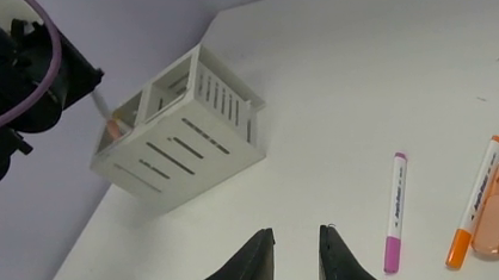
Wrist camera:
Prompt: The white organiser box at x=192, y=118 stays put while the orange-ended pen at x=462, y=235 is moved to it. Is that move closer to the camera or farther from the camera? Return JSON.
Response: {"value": "farther"}

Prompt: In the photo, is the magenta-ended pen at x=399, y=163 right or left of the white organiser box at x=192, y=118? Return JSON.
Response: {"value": "right"}

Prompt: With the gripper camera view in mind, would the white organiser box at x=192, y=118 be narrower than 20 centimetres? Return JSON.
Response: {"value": true}

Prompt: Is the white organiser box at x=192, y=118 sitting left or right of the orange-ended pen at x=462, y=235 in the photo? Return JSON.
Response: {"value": "left"}

